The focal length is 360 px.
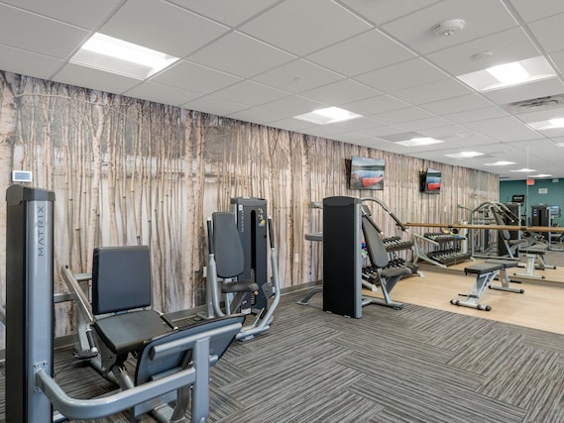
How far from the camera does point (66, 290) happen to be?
3412 mm

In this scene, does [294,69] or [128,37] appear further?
[294,69]

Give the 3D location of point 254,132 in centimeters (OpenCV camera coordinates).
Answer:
(-41, -115, 517)

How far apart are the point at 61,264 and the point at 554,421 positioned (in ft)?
13.3

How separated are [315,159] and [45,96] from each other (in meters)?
3.98

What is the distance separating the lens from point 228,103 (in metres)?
4.19

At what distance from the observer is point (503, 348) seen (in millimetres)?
3435

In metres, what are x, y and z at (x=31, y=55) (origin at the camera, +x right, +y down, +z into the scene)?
(-2.02, -1.25, 2.80)

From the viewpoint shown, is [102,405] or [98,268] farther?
[98,268]

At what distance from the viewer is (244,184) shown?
5.02 metres

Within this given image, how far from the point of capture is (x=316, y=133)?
5.84 m

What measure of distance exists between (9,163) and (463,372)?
14.0 ft

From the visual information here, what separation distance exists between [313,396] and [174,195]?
2720 millimetres

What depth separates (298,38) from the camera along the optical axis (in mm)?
2623

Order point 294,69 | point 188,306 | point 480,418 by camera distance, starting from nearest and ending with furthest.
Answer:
point 480,418
point 294,69
point 188,306

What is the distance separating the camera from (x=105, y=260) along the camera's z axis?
269cm

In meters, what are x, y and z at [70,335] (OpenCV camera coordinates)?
(-2.08, 1.22, 3.44)

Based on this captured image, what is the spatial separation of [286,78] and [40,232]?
2.55 m

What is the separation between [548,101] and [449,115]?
104cm

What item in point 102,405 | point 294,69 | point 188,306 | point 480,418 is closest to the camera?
point 102,405

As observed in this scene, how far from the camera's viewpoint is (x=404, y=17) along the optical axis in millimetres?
2350

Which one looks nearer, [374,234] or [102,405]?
[102,405]

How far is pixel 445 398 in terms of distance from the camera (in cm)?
253
